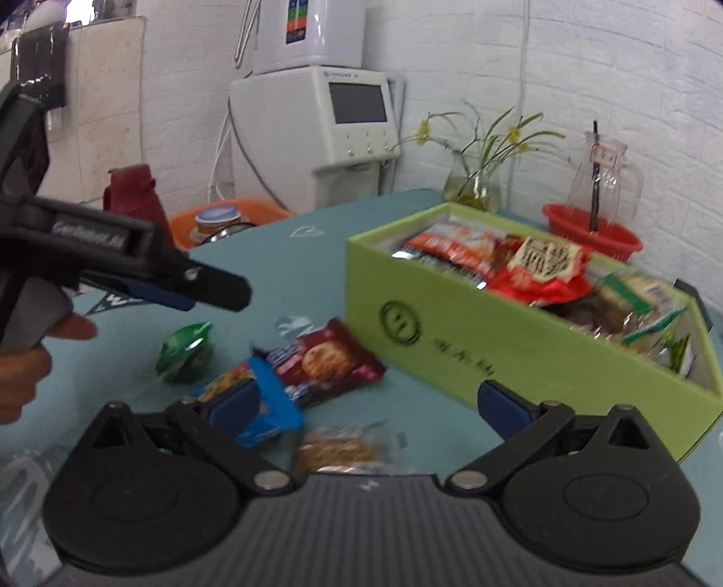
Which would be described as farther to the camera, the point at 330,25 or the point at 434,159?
the point at 434,159

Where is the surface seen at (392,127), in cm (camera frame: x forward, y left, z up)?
(72.9, -4.7, 41.4)

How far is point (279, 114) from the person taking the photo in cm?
67.2

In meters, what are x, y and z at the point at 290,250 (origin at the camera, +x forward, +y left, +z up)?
(0.435, 0.109, 0.067)

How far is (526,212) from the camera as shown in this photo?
2.079 feet

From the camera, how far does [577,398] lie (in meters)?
0.168

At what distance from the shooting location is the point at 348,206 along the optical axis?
605 mm

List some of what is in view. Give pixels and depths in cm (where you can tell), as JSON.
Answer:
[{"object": "white screened appliance", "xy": [335, 136], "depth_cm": 62.0}, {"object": "clear-wrapped cake", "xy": [344, 447]}, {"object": "red basket", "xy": [592, 230]}, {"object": "white brick wall", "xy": [565, 68], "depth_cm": 44.2}, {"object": "red packet", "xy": [542, 269], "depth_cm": 22.4}, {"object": "green box", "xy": [497, 334], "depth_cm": 19.0}]

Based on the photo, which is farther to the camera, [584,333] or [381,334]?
[381,334]

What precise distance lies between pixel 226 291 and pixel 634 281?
259mm

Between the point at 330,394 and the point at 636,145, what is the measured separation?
2.093 feet

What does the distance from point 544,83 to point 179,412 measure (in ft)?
2.363

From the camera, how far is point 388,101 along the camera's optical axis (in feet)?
2.314

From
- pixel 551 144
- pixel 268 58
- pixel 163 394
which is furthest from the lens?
pixel 268 58

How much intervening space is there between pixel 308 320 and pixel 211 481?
0.847 feet

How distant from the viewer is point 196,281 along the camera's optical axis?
0.468 ft

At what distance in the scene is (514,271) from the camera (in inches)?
8.90

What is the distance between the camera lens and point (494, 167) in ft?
1.757
